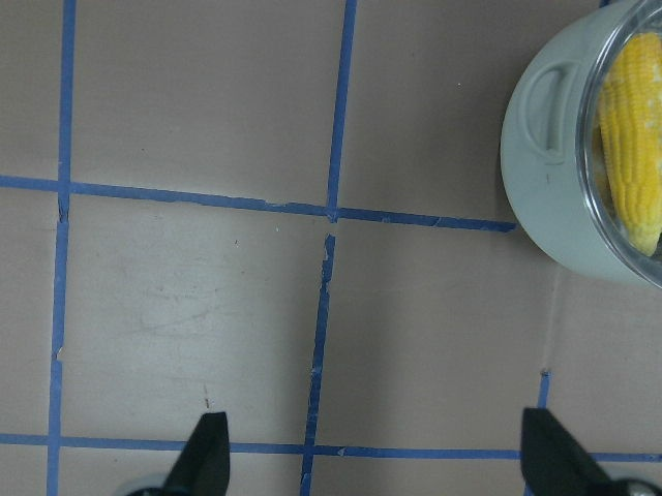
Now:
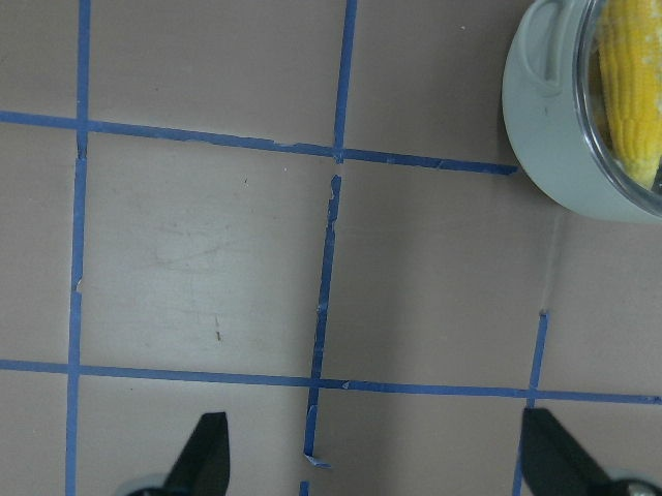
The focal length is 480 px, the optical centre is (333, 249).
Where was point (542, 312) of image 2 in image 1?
[544, 371]
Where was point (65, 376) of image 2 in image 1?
[45, 448]
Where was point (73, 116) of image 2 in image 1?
[55, 178]
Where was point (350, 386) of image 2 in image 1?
[345, 453]
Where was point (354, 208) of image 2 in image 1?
[348, 268]
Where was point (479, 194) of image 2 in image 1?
[477, 252]
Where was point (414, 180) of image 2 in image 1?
[410, 239]
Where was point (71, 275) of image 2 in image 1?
[52, 343]
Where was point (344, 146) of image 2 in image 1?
[338, 205]
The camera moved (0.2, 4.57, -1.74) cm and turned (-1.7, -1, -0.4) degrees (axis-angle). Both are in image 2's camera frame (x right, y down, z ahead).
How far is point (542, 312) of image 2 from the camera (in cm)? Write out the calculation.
Match in image 1: (544, 371)
Lens distortion: small
Without the rotation = (544, 371) rotated by (1.7, 1, 0.4) degrees = (552, 358)
Parallax in y = 358 - 312 = 46 px
Pixels from centre = 358 - 249 = 109 px
Depth = (focal length * move down - pixels from centre * move ahead) / parallax = (480 * 4.57 - 109 * (-1.74)) / 46 = (2193.6 - (-189.66)) / 46 = 2383.26 / 46 = 51.8 cm
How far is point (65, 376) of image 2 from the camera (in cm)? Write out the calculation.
Match in image 1: (45, 448)
Lens distortion: small
Without the rotation = (45, 448) rotated by (1.7, 1, 0.4) degrees = (58, 428)
Parallax in y = 428 - 376 = 52 px
Pixels from centre = 428 - 249 = 179 px
Depth = (focal length * move down - pixels from centre * move ahead) / parallax = (480 * 4.57 - 179 * (-1.74)) / 52 = (2193.6 - (-311.46)) / 52 = 2505.06 / 52 = 48.2 cm
